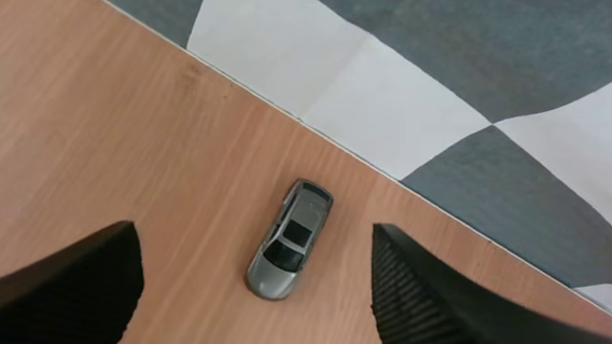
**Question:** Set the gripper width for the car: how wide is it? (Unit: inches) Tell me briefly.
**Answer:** I'd put it at 1.0 in.

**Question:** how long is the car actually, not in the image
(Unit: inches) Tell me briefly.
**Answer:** About 2.6 in.

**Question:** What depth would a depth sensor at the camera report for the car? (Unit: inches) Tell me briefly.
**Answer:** About 8.6 in.

